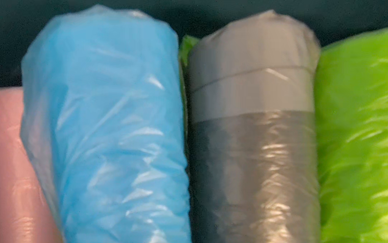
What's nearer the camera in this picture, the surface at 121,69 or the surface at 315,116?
Of the surface at 121,69 and the surface at 315,116, nearest the camera position is the surface at 121,69.
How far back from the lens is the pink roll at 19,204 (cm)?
From the look of it, the pink roll at 19,204 is 9.2 cm from the camera.
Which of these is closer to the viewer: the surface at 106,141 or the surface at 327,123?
Comparing the surface at 106,141 and the surface at 327,123, the smaller distance from the camera belongs to the surface at 106,141.
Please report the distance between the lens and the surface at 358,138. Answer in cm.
The z-distance from the camera to the surface at 358,138 is 9.8 cm.
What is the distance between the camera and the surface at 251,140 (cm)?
The distance between the lens and the surface at 251,140 is 8.4 cm.
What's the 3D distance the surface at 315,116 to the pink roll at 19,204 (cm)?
The distance of the surface at 315,116 from the pink roll at 19,204 is about 12.8 cm.
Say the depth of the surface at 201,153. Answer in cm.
The depth at the surface at 201,153 is 8.9 cm.
